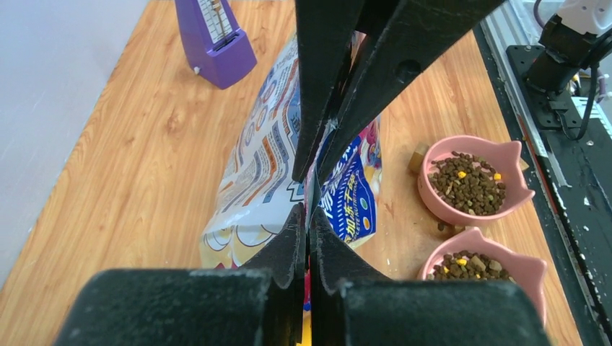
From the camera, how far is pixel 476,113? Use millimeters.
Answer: roughly 521 mm
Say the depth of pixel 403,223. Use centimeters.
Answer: roughly 42.8 cm
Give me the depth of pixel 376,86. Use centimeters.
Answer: roughly 10.8 cm
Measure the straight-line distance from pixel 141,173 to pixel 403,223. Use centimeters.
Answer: roughly 39.7 cm
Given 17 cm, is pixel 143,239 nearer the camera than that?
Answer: no
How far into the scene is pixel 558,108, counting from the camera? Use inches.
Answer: roughly 19.9 in
